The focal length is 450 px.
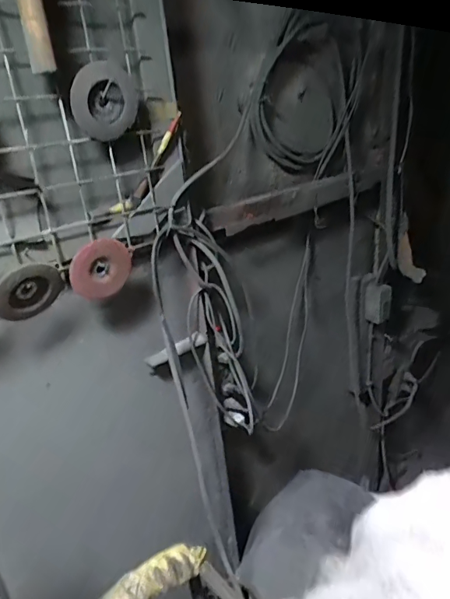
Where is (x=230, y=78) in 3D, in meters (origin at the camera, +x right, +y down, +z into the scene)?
(0.009, -0.394, 0.799)

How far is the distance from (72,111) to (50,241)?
167 millimetres

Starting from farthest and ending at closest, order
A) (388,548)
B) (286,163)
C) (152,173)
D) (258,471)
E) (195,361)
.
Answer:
(258,471)
(286,163)
(195,361)
(152,173)
(388,548)

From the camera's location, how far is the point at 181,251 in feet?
2.338

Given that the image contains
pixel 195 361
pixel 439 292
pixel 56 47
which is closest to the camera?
pixel 56 47

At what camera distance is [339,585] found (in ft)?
0.639

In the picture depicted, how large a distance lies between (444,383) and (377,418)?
29.5cm

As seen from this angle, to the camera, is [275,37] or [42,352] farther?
[275,37]

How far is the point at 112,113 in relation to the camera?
604 mm

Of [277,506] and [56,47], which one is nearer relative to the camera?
[56,47]

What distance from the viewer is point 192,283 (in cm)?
76.8

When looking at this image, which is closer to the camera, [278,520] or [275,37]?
[275,37]

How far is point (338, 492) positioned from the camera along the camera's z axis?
1063mm

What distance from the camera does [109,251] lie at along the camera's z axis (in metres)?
0.629

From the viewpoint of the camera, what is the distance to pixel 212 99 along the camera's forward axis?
0.823 metres

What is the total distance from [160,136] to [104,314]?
29.4 cm

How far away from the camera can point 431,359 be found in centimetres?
139.1

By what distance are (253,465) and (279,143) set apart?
800 millimetres

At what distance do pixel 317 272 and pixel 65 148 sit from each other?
2.215 ft

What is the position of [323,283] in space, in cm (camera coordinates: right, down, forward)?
(24.4, -3.9, 111.0)

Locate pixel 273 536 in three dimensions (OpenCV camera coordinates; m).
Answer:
(0.106, 0.516, 0.977)

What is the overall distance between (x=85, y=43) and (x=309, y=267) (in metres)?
0.673

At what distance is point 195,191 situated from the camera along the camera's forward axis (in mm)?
887
